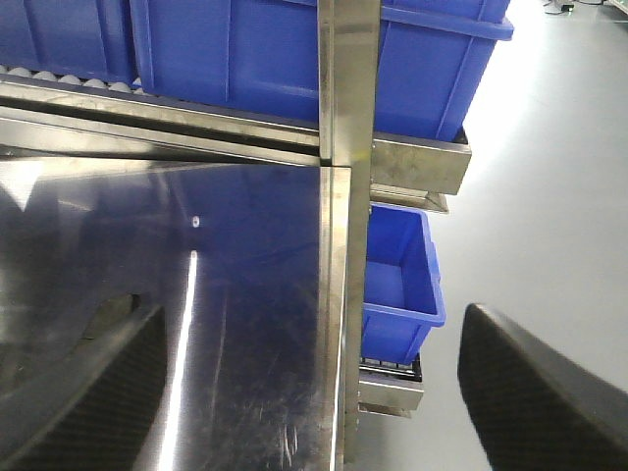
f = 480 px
- real distance the point at [461, 132] to the point at [575, 95] (cm): 220.3
- real distance the point at [395, 235] to the point at [406, 83] (cm): 65.6
- real distance the point at [137, 340] to the point at [353, 264] (cm): 58.0
- the point at [601, 189] observed depth (cm): 185.6
- depth reading for the point at [353, 264] (cm): 66.8
- less depth (the point at [406, 83] vs the point at [137, 340]): point at [137, 340]
- camera range to the point at [461, 132] (cm): 66.9
- the point at [575, 95] depth estimate (cm): 248.8
